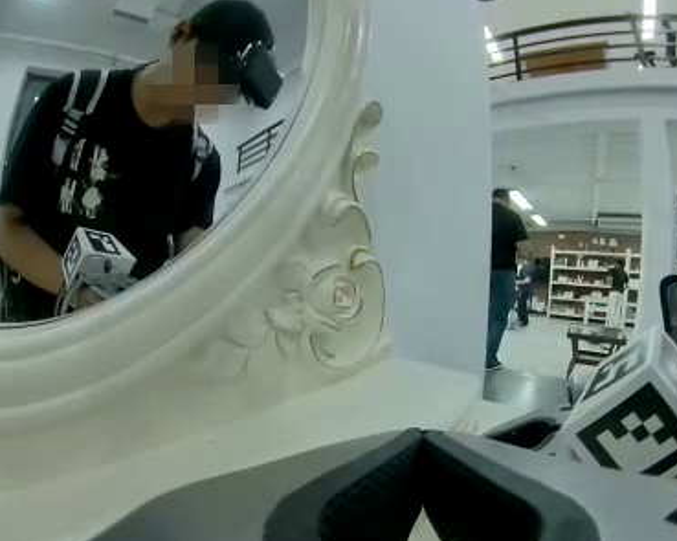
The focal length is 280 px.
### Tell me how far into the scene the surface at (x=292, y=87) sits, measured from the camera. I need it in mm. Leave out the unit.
266

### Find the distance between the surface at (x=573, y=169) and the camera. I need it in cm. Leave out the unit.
274.9

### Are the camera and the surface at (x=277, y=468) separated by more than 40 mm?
Yes.

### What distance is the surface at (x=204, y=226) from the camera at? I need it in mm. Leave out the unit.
226

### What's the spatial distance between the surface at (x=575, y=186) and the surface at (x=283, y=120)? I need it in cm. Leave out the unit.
458.6

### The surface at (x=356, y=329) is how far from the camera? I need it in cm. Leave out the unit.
30.2

